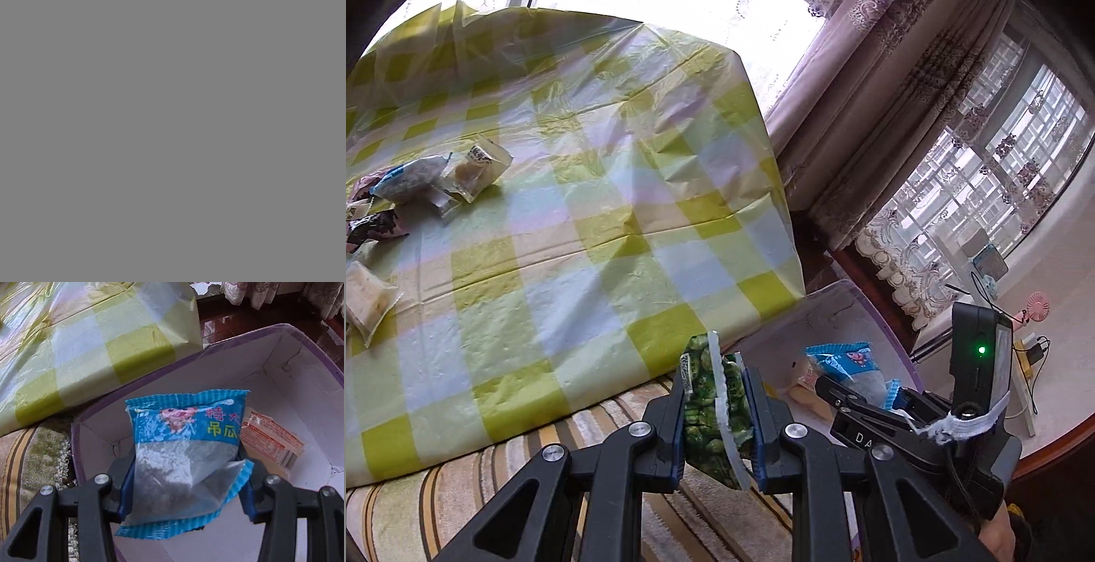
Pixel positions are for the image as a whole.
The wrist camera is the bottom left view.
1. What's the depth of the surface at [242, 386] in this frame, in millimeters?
299
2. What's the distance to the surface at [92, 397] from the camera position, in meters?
0.170
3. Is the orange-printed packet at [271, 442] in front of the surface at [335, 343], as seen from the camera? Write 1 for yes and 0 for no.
1
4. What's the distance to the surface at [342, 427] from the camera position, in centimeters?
20.5
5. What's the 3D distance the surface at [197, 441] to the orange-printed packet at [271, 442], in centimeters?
17.4
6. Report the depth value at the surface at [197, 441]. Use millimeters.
92
